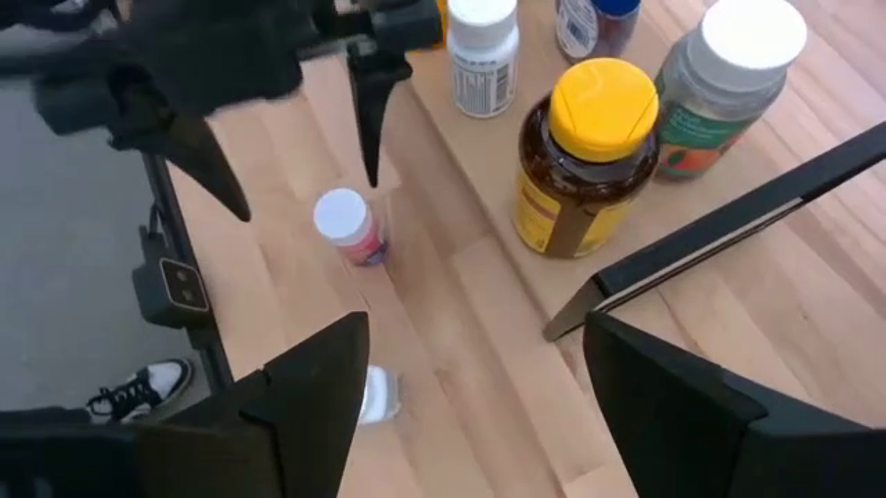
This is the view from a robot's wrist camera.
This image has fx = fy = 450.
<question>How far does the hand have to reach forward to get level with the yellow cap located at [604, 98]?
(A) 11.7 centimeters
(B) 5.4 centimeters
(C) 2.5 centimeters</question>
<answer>A</answer>
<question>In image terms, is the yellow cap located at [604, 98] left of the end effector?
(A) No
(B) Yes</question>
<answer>A</answer>
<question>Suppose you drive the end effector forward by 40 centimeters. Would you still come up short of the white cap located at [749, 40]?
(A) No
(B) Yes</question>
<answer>A</answer>
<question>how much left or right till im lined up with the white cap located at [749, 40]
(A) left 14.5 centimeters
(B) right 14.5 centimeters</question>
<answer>B</answer>
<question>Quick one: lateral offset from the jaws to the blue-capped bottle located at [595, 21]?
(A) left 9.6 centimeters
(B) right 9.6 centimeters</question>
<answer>B</answer>
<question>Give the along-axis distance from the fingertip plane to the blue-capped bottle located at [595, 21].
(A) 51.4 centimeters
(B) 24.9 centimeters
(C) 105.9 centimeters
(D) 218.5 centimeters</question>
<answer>B</answer>
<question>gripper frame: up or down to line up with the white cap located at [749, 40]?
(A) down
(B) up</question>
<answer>B</answer>
